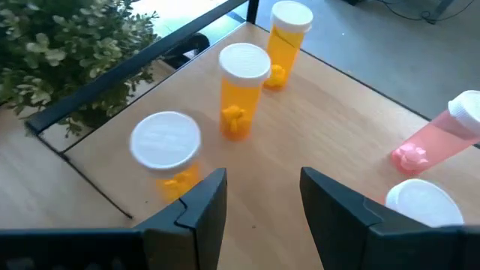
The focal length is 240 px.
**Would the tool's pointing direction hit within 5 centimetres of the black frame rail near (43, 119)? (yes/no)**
no

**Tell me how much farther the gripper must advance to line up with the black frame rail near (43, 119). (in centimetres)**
about 2.3 centimetres

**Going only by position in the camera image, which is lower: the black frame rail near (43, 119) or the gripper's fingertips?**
the gripper's fingertips

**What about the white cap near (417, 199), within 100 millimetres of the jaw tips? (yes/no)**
yes

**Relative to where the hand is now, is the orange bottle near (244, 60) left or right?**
left

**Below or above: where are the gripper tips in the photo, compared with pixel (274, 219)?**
above

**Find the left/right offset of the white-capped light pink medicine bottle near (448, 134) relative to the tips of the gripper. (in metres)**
right by 0.105 metres

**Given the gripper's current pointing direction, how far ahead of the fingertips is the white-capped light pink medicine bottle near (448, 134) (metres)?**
about 0.032 metres

